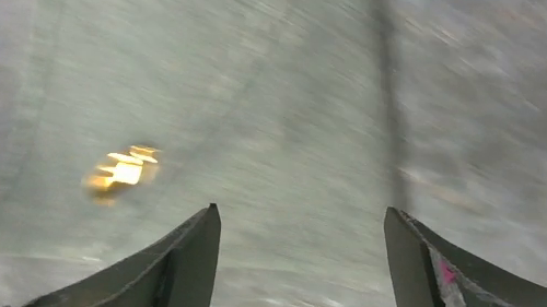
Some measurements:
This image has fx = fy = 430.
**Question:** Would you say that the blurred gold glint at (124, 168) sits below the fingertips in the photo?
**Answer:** no

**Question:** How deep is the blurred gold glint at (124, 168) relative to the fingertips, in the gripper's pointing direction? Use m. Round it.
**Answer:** 0.11

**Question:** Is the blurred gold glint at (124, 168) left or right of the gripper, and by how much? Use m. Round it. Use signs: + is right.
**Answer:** -0.13

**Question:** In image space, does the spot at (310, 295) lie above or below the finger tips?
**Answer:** below

